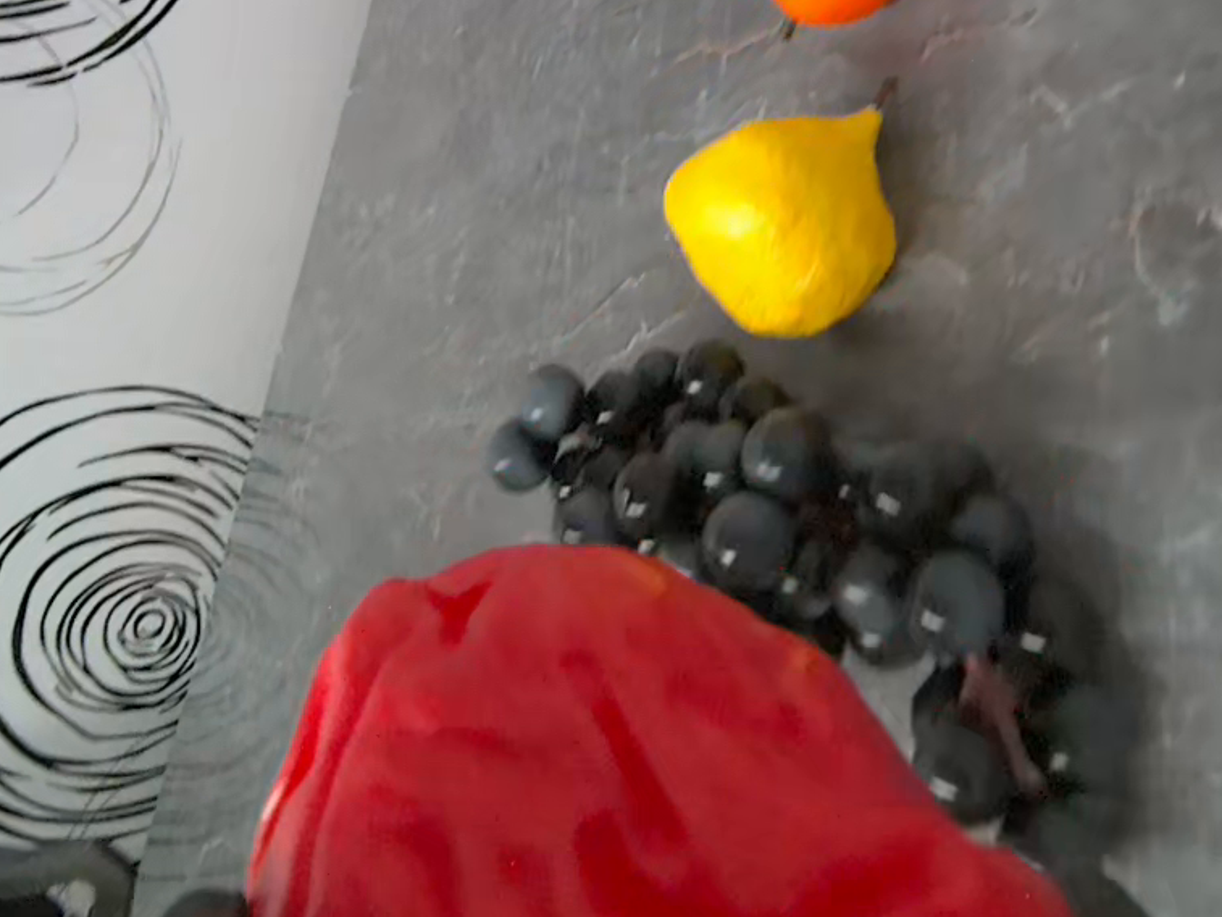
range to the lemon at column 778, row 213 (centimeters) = 25
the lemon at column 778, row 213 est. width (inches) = 2
